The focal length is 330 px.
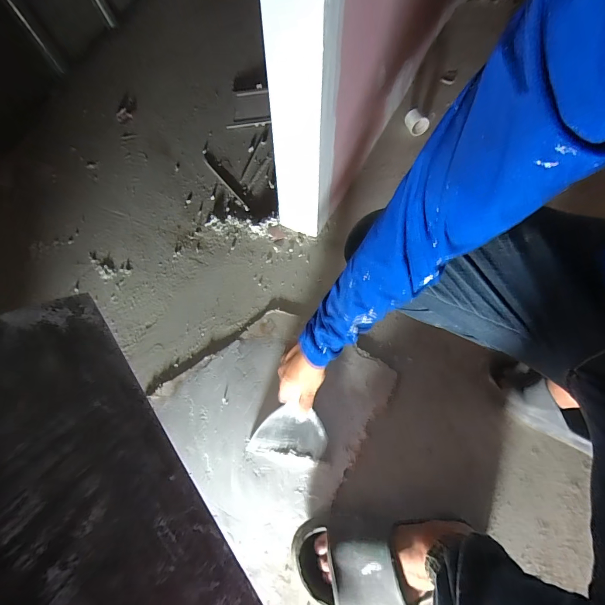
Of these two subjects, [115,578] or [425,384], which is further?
[425,384]

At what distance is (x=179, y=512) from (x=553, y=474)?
0.705 metres

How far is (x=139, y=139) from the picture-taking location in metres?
1.114

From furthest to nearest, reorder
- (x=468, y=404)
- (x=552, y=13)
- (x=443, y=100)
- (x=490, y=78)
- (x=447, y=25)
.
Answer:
(x=447, y=25) → (x=443, y=100) → (x=468, y=404) → (x=490, y=78) → (x=552, y=13)

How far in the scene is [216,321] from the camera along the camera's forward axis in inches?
28.32

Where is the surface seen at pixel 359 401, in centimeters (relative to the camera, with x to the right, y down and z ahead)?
(10.7, 18.9, 61.8)

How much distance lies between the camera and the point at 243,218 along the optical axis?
878mm

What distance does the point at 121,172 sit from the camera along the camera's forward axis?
1.010 m

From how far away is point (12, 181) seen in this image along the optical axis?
0.978m

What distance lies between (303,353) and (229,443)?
22.9 centimetres

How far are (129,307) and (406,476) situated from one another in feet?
2.205

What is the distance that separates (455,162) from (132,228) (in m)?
0.855

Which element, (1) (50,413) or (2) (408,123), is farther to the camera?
(2) (408,123)

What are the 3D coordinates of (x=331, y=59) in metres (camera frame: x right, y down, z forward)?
(0.045, -0.375, 0.502)

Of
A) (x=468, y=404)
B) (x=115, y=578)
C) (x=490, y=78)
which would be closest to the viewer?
(x=115, y=578)

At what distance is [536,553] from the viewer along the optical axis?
0.506 metres

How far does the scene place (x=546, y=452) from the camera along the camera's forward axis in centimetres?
58.1

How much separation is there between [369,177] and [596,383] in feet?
2.591

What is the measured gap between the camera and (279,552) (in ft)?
1.655

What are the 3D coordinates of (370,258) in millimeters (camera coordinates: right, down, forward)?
(77, -50, 366)

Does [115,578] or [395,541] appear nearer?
[115,578]

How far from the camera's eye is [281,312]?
72.5 centimetres

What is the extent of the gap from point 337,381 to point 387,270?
13.16 inches
